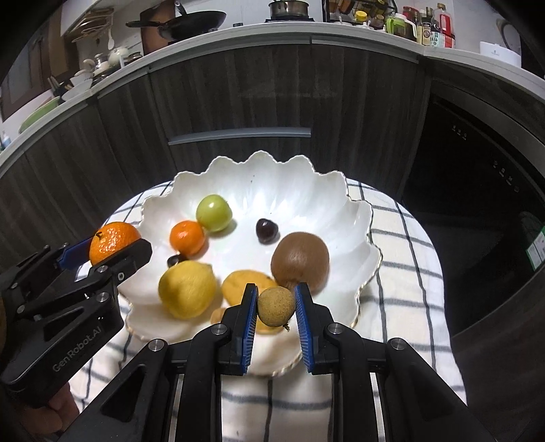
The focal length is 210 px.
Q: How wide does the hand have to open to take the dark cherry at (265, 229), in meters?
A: Somewhere near 0.027m.
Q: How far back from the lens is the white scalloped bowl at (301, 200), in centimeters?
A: The camera is 28.7cm from the white scalloped bowl at (301, 200).
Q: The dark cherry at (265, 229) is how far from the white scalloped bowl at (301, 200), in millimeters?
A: Looks like 72mm.
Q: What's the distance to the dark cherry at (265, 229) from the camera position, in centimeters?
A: It's about 25.3cm away.
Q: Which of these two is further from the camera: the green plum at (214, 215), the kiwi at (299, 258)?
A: The green plum, I'd say.
